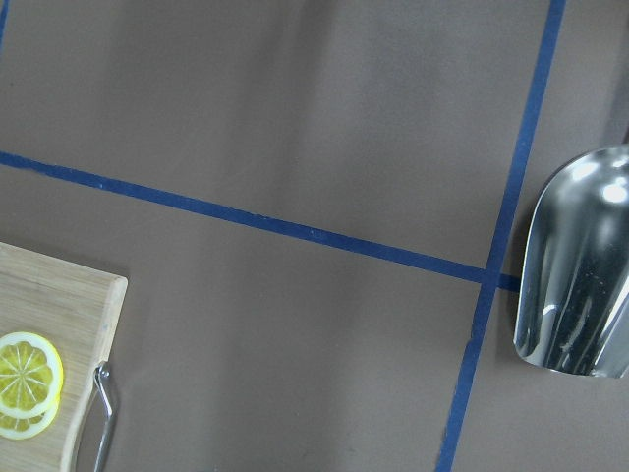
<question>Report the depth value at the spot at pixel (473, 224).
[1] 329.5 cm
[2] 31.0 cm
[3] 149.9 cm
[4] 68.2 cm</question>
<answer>[2]</answer>
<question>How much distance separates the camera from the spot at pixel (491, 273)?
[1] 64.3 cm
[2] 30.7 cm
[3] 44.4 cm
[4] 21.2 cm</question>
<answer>[2]</answer>
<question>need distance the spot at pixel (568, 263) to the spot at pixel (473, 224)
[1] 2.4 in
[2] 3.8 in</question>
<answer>[1]</answer>
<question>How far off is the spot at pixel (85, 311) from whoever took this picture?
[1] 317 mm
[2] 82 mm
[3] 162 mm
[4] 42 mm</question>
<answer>[1]</answer>
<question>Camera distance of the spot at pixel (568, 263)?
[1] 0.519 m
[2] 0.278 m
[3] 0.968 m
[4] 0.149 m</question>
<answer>[2]</answer>
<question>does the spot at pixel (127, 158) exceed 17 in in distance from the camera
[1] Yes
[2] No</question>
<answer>[2]</answer>
